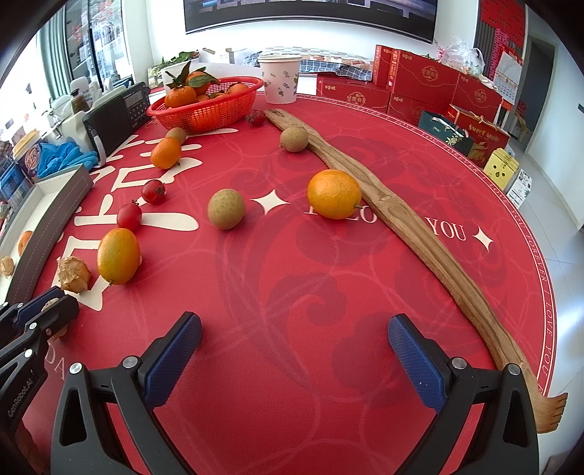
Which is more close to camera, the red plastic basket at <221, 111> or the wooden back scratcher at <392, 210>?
the wooden back scratcher
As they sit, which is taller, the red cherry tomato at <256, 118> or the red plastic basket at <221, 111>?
the red plastic basket
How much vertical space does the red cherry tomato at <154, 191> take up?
approx. 0.7 in
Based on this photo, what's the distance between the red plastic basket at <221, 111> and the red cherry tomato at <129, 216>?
approx. 6.7 in
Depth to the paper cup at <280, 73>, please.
approx. 10.5 in
